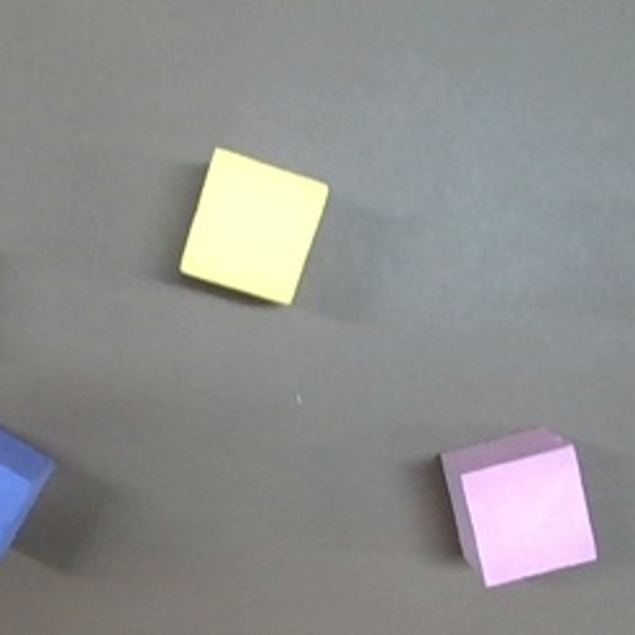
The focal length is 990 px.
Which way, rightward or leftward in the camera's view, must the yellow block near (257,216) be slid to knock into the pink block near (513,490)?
Rightward.

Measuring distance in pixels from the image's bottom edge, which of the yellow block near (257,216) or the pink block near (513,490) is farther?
The yellow block.

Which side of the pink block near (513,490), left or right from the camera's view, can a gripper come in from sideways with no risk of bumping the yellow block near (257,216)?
Right.

